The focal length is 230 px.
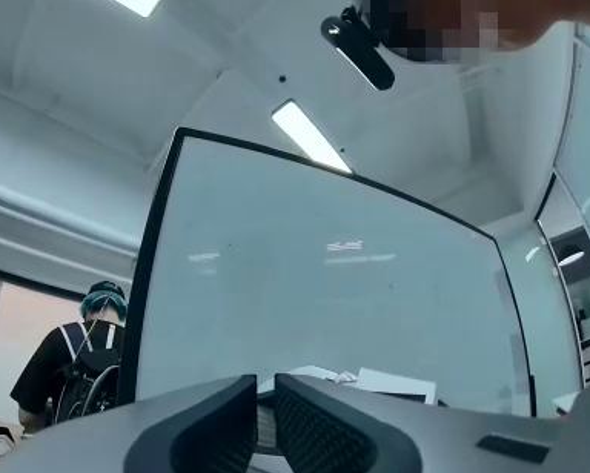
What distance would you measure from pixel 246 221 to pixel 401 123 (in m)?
2.62

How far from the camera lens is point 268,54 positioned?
5.400ft

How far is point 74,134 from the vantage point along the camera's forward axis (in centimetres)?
148.4

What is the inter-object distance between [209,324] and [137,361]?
0.10 meters

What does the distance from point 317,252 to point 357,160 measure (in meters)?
2.62

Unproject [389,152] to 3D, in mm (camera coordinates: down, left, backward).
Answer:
(-1002, -1123, -2672)

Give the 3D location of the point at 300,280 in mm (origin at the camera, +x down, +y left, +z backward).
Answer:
(66, -9, -345)

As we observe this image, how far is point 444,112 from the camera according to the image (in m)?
2.20

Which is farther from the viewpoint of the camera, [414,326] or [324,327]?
[414,326]

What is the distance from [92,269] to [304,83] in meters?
2.94

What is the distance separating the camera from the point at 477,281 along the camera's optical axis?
61.5cm

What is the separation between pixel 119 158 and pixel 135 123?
1.235 ft

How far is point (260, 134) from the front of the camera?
220.8 cm

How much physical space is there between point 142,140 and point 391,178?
2972mm

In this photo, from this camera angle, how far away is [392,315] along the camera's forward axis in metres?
0.39

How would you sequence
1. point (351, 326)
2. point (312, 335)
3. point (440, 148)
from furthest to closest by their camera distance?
1. point (440, 148)
2. point (351, 326)
3. point (312, 335)

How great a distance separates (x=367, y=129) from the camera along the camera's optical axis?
238.5cm

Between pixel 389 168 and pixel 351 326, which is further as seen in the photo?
pixel 389 168

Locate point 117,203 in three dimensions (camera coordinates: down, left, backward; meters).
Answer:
(-0.329, 1.515, -1.676)

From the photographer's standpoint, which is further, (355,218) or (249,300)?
(355,218)

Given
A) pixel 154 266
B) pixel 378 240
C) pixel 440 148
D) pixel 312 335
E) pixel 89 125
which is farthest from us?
pixel 440 148

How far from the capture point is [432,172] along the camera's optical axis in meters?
2.95

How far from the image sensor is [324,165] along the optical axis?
520 millimetres
